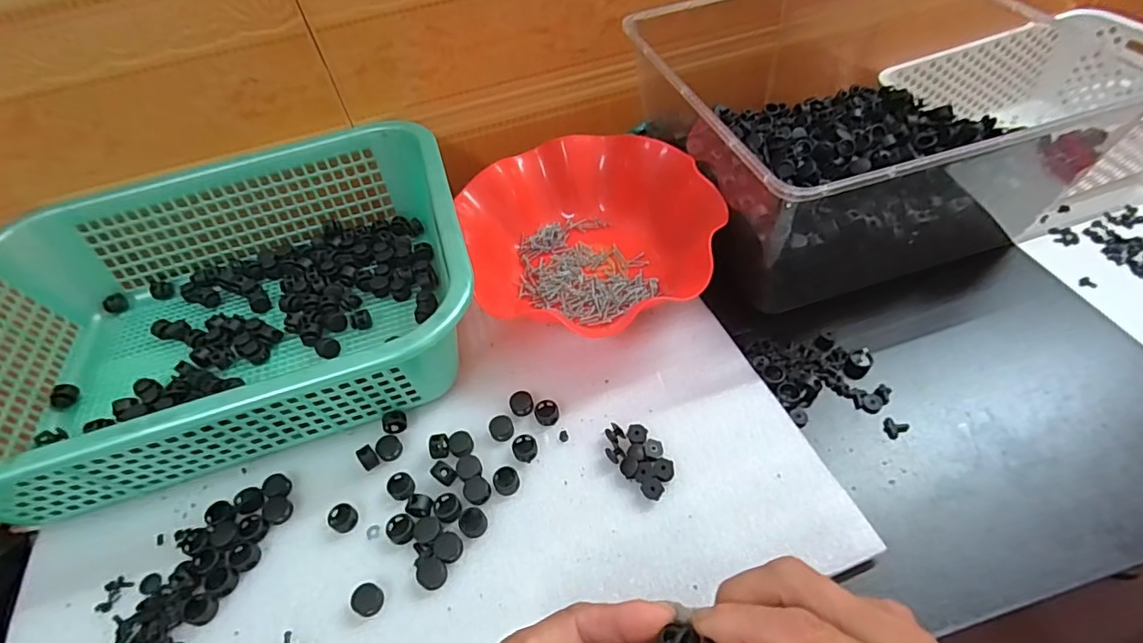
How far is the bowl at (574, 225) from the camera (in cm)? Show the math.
Edge pixels: (456, 216), (727, 216)
Actual size ~ 23.5 cm
Size in pixels = 727 - 456 = 271 px
Focal length ~ 540 px
Distance from the camera = focal length * actual size / size in pixels = 540 * 23.5 / 271 = 46.8 cm
